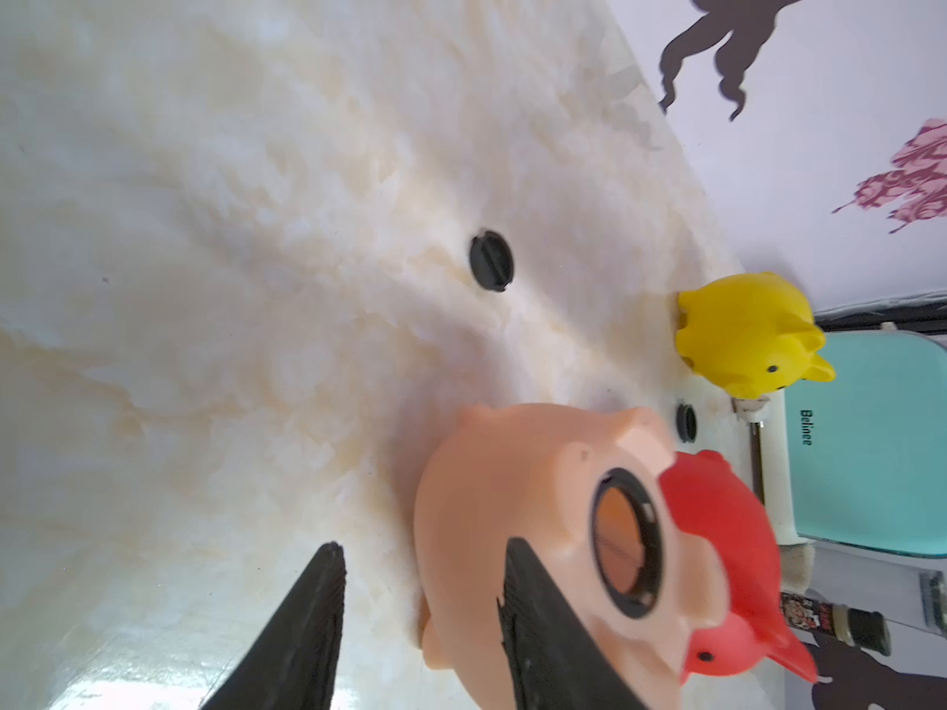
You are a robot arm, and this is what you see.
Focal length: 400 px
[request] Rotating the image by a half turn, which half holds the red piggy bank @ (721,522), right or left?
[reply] left
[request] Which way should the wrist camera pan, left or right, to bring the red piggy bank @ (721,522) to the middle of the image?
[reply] right
